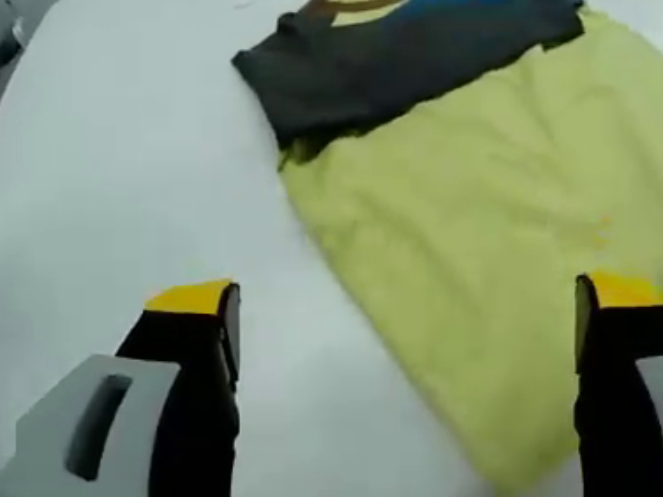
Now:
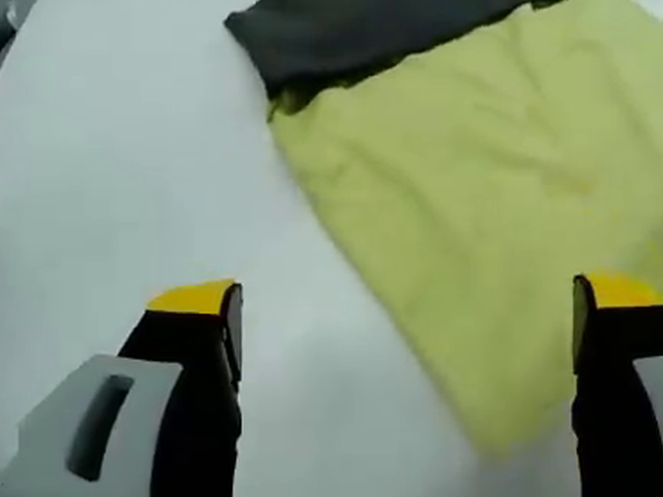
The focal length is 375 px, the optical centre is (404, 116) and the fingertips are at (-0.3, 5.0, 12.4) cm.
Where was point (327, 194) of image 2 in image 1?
[341, 250]
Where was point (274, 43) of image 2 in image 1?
[283, 86]
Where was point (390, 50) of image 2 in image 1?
[400, 96]
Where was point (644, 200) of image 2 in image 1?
[653, 246]
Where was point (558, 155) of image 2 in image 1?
[570, 204]
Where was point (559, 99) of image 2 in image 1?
[571, 148]
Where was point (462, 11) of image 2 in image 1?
[473, 54]
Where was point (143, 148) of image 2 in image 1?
[151, 189]
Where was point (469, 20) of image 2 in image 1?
[480, 63]
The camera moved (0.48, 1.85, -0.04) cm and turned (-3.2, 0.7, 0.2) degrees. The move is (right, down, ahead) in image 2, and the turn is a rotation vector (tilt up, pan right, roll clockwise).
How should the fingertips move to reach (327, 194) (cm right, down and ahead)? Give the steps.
Same point in image 1: (341, 250)
Lens distortion: too large to triangulate
Estimated depth ~ 19.4 cm
Right of the camera ~ -4.2 cm
Down from the camera ~ 4.2 cm
From the fingertips = (right, down, depth) - fingertips = (-4.2, 4.2, 19.4) - (-0.3, 5.0, 12.4) = (-3.9, -0.8, 7.0) cm
Between the fingers? no
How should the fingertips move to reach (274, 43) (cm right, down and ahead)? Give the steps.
Same point in image 1: (283, 86)
Lens distortion: too large to triangulate
Estimated depth ~ 26.5 cm
Right of the camera ~ -9.8 cm
Down from the camera ~ -5.5 cm
From the fingertips = (right, down, depth) - fingertips = (-9.8, -5.5, 26.5) - (-0.3, 5.0, 12.4) = (-9.5, -10.5, 14.1) cm
Between the fingers? no
